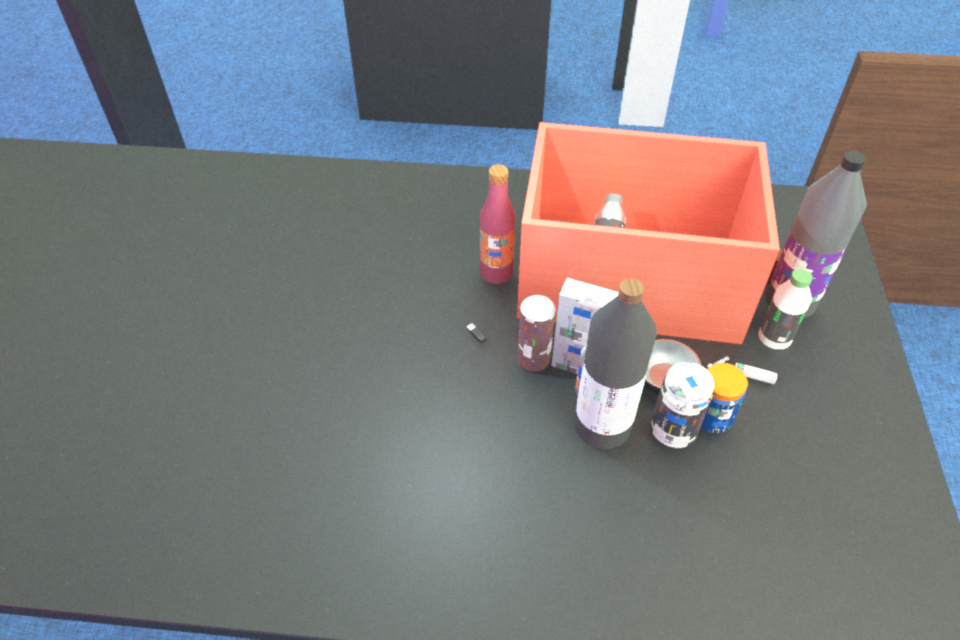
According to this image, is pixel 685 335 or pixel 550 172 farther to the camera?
pixel 550 172

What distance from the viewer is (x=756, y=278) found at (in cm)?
119.6

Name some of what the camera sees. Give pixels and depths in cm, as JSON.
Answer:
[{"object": "bottle", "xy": [823, 228], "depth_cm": 119.8}, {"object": "jar", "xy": [724, 397], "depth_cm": 112.9}]

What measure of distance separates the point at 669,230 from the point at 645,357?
0.517m

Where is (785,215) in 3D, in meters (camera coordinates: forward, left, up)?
(1.523, -0.594, 0.203)

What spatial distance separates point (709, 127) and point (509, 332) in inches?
88.93

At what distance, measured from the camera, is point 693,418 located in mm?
1113

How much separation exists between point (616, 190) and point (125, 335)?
0.894 meters

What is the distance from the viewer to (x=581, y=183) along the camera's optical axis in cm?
142.3

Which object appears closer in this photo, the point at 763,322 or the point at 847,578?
the point at 847,578

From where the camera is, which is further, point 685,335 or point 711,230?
point 711,230

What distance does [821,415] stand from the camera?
4.005ft

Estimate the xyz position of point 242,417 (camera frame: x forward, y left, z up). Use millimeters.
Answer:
(1220, 370, -152)

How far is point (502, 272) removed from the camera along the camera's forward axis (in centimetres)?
138.7

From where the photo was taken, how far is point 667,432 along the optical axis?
1152mm

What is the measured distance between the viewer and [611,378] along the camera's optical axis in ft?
3.442

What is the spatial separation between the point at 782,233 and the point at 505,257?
1.803ft

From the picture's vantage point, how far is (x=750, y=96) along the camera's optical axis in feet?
11.091
